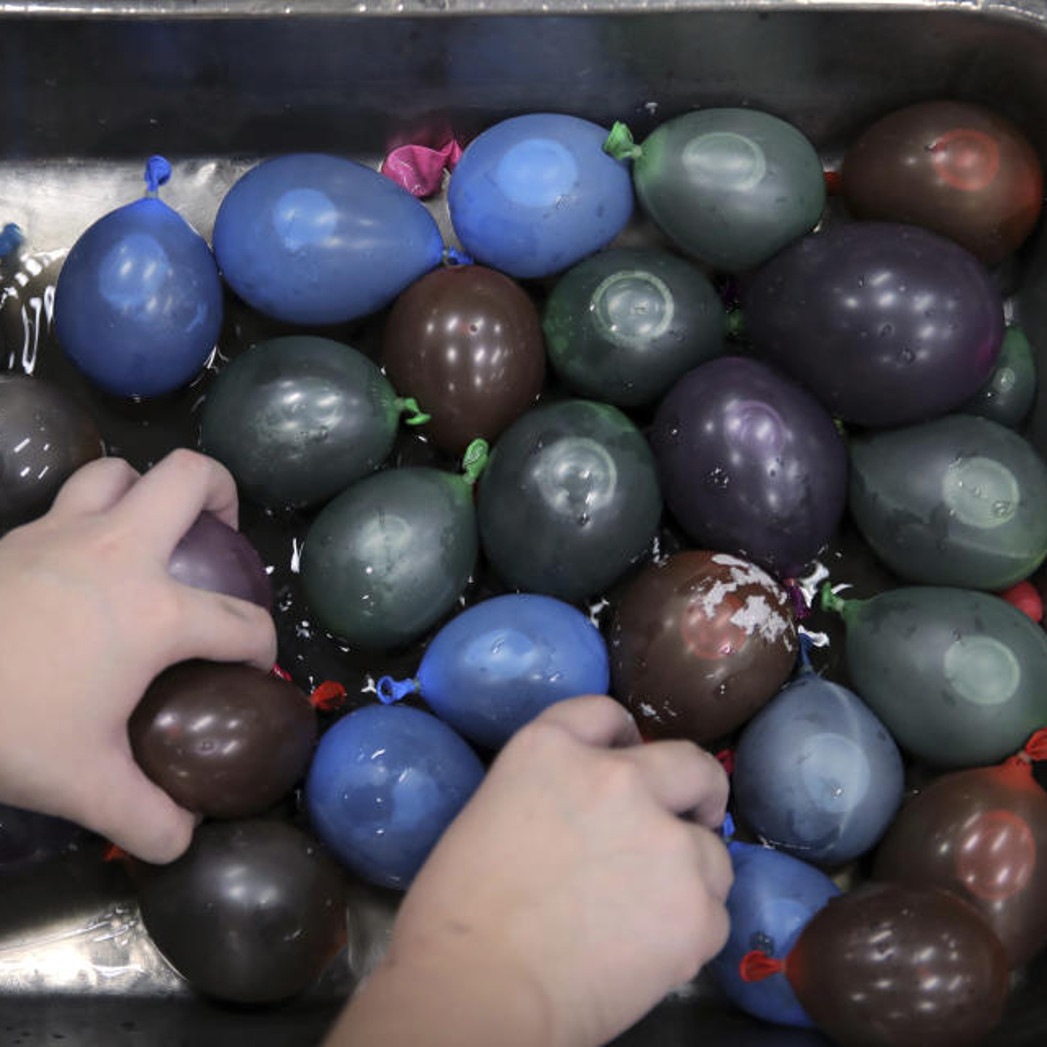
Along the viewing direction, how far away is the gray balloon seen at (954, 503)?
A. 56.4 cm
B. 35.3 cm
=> A. 56.4 cm
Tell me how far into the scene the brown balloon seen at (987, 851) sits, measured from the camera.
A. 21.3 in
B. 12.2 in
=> A. 21.3 in
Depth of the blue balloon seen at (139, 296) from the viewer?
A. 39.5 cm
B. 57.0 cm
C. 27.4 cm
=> B. 57.0 cm
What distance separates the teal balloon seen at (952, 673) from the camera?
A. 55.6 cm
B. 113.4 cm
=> A. 55.6 cm
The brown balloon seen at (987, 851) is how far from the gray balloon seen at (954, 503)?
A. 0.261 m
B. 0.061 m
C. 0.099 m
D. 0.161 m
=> C. 0.099 m
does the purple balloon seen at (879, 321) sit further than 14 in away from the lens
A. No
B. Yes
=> B. Yes
